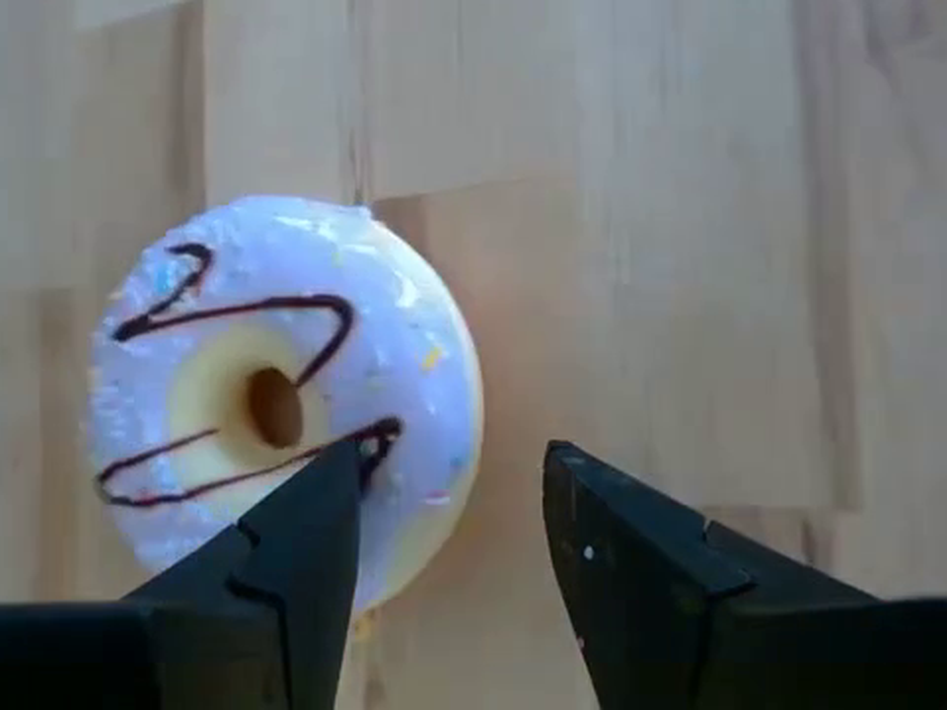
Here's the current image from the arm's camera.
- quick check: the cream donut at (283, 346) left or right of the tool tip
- Left.
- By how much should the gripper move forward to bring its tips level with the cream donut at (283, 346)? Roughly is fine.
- 0.01 m.
